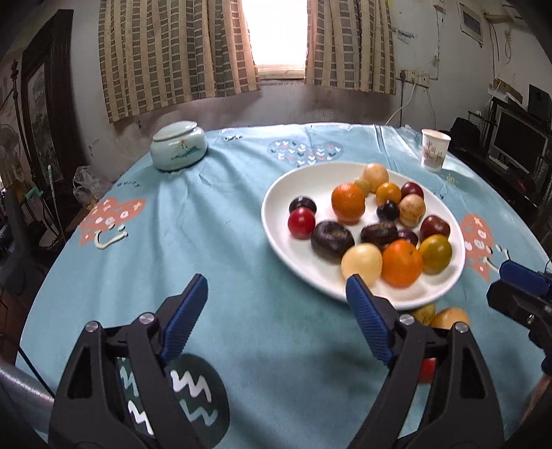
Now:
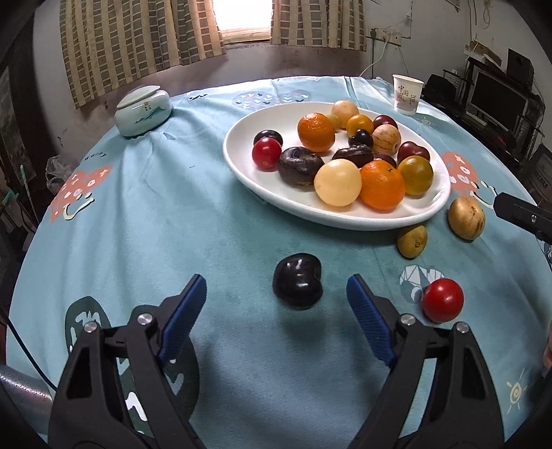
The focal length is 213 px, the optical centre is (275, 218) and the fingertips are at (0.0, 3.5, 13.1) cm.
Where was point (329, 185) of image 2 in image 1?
[355, 269]
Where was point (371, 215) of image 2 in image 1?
[389, 292]
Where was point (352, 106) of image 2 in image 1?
[383, 171]
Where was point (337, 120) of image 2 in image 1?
[368, 186]
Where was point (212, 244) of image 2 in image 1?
[246, 307]
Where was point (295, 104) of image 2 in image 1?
[329, 163]
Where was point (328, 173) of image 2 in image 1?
[354, 258]
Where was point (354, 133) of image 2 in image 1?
[383, 204]
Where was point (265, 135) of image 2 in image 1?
[301, 204]
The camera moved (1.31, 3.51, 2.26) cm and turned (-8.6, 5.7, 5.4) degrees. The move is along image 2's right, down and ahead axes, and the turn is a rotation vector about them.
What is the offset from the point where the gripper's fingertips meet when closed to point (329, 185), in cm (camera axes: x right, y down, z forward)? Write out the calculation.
In image 1: (355, 269)
Lens distortion: too large to triangulate
Depth ≈ 15.6 cm
Right of the camera ≈ 4.1 cm
Down from the camera ≈ -2.5 cm
Offset = (right, down, depth) - fingertips = (4.1, -2.5, 15.6) - (0.0, 3.5, 13.1) = (4.1, -6.0, 2.5) cm
Between the fingers? no
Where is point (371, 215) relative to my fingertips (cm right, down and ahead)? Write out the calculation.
In image 1: (389, 292)
Lens distortion: too large to triangulate
Depth ≈ 16.7 cm
Right of the camera ≈ 8.0 cm
Down from the camera ≈ -0.3 cm
Offset = (right, down, depth) - fingertips = (8.0, -0.3, 16.7) - (0.0, 3.5, 13.1) = (8.0, -3.8, 3.6) cm
Between the fingers? no
